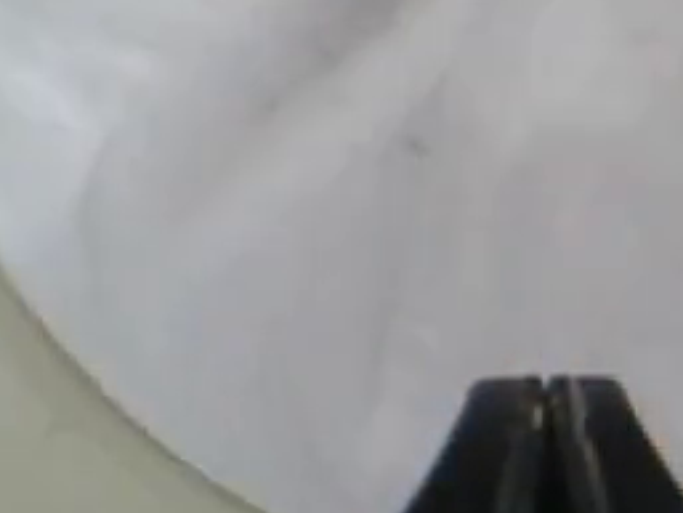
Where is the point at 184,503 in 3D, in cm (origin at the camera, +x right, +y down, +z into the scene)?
(-2.7, 4.4, 24.9)

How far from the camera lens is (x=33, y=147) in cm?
25.9

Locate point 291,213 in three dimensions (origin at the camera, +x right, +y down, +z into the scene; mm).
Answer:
(-10, -9, 272)

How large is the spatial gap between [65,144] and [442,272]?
3.14 inches

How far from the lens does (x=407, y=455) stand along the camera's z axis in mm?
269

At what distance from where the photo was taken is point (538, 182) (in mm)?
290

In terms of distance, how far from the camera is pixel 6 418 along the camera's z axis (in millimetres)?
242

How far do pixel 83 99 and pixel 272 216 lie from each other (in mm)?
43

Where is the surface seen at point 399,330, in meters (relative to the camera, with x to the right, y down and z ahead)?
(0.012, 0.015, 0.274)

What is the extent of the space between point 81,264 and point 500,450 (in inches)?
6.49

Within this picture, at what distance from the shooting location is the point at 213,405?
0.829 ft

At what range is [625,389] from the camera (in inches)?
11.26

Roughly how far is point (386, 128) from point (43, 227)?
0.073 meters

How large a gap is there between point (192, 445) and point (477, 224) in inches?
3.00

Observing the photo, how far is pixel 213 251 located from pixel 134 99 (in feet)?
0.113

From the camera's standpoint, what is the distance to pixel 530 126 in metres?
0.292

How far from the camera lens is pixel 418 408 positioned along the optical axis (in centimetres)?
27.1

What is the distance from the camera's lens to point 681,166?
0.988ft
